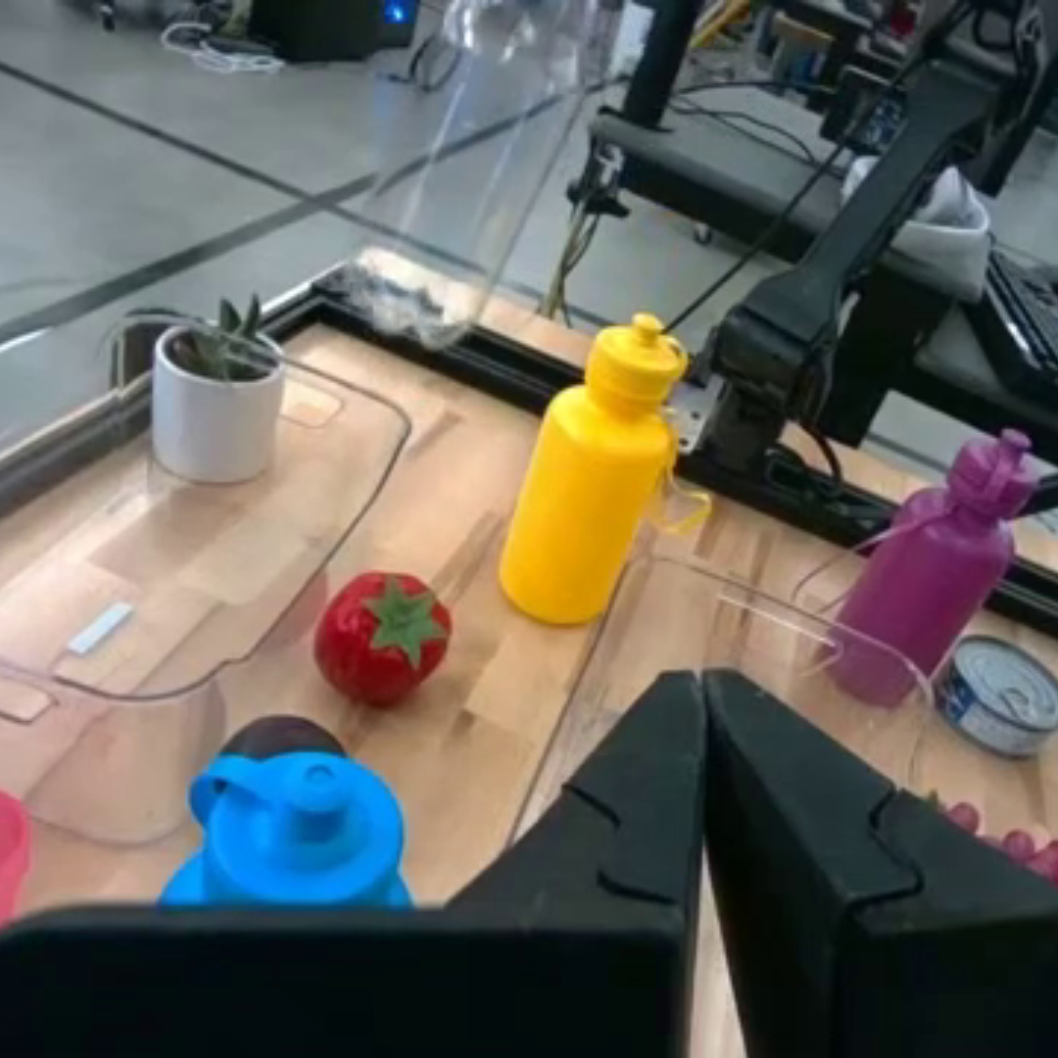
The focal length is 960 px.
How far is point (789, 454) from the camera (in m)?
0.830
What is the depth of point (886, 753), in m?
0.573
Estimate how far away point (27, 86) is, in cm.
315.1
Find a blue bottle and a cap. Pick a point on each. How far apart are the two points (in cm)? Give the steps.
Blue bottle: at (298, 812), depth ~ 22.0 cm
Cap: at (639, 357), depth ~ 50.1 cm
Gap in the image plane ~ 18.0 cm
Depth gap = 50.1 - 22.0 = 28.1 cm
Total distance = sqrt(gap in the image plane**2 + depth gap**2) = sqrt(18.0**2 + 28.1**2) = 33.4 cm
